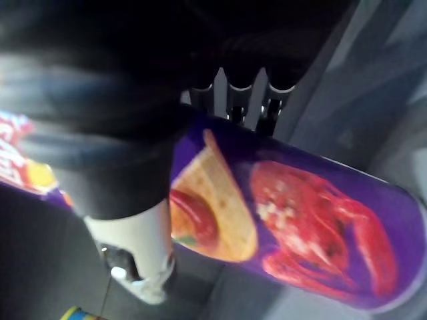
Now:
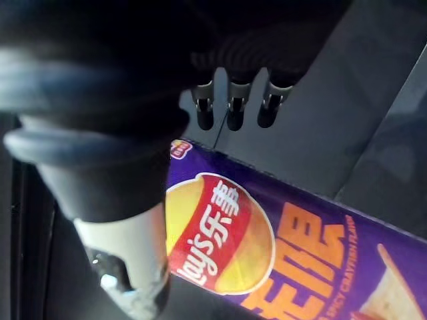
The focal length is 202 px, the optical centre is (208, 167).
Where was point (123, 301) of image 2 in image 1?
on the gripper
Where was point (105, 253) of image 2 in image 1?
on the gripper
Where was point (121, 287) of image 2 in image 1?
on the gripper
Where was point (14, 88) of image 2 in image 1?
on the gripper
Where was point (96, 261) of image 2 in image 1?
on the gripper
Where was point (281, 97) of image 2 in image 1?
on the gripper
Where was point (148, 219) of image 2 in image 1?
on the gripper
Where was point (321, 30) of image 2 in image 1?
on the gripper
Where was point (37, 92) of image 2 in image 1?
on the gripper
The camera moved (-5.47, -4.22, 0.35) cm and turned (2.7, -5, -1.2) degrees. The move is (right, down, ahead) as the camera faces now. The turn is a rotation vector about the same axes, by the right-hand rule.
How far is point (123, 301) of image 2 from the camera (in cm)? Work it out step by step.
Match in image 1: it moves with the camera, so can't triangulate
Depth ≈ 7.3 cm
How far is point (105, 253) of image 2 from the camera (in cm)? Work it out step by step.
Match in image 1: it moves with the camera, so can't triangulate
Depth ≈ 6.5 cm
